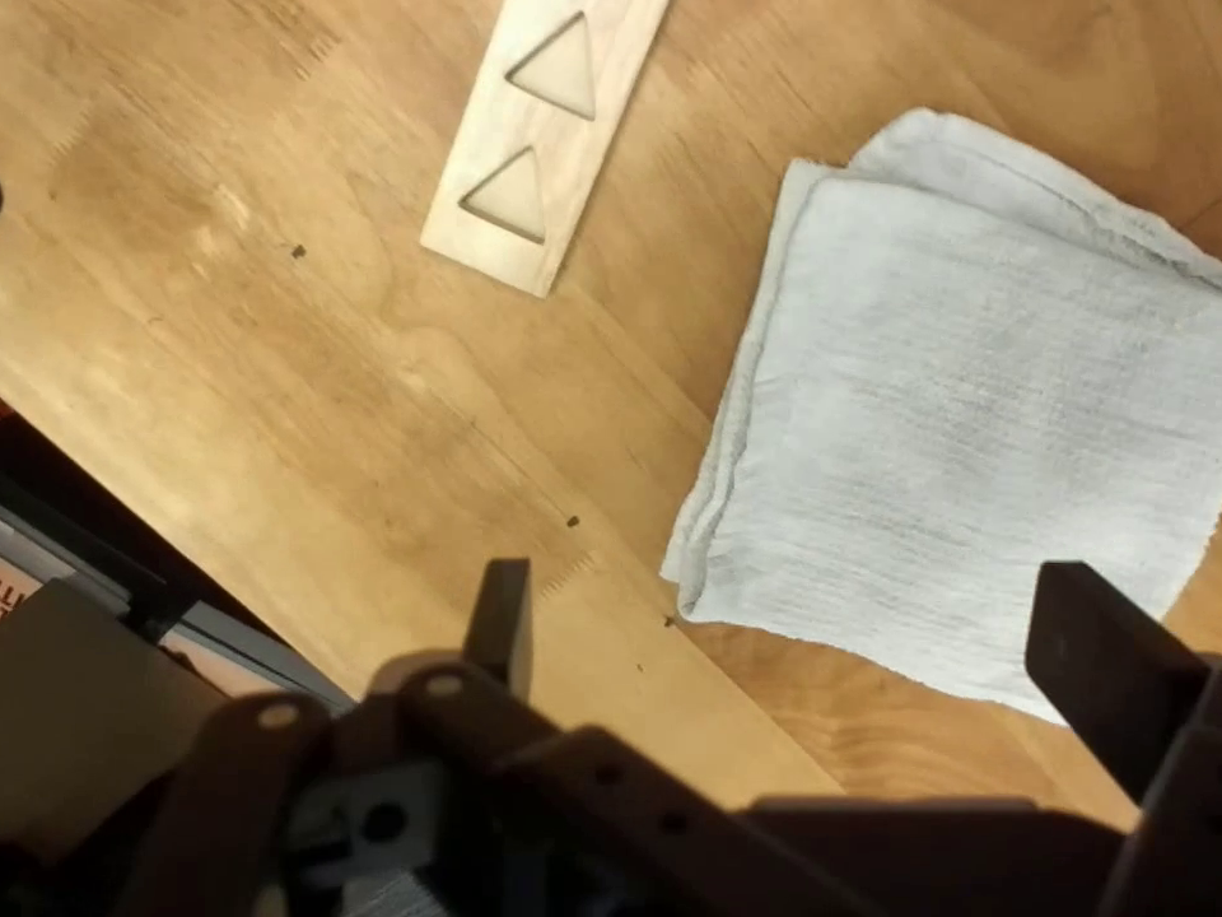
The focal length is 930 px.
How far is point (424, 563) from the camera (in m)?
0.42
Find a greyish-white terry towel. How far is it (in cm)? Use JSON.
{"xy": [1015, 377], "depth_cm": 35.7}
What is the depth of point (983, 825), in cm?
9.3
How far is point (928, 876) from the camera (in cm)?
8.6
